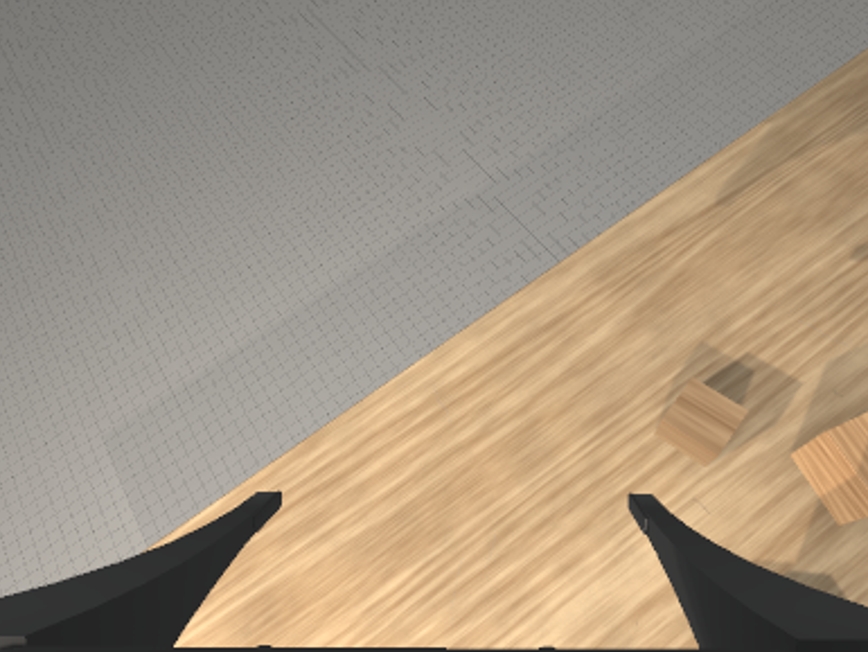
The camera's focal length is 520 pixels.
Along the direction of approach, how far does the block at pixel (700, 423) lie ahead of the tips?
1: 21.2 centimeters
2: 12.4 centimeters
3: 36.3 centimeters
Answer: 2
Quick one: lateral offset from the jaws to the block at pixel (700, 423)?
1: 11.9 centimeters right
2: 11.9 centimeters left
Answer: 1
In the direction the gripper is pointing, how far off is the spot at (769, 492)?
1: 12.3 centimeters
2: 35.6 centimeters
3: 20.9 centimeters
Answer: 1
Where is the spot at (769, 492) left-right relative to the gripper fingers, and how far?
1: 15.9 centimeters left
2: 15.9 centimeters right
Answer: 2
